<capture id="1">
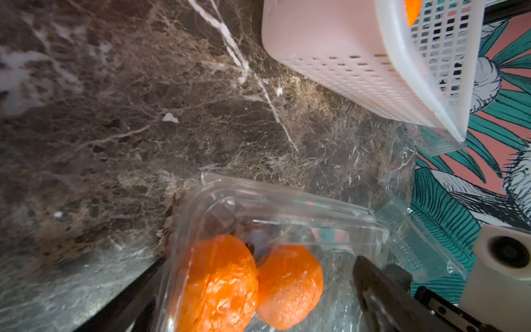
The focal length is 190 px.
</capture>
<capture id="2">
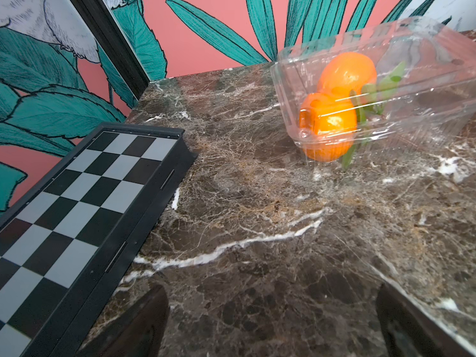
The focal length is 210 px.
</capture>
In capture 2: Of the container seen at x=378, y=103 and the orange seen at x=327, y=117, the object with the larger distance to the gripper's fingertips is the container.
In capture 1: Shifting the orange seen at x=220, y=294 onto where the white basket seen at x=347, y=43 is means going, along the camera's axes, 6.7 cm right, 12.5 cm up and 0.8 cm back.
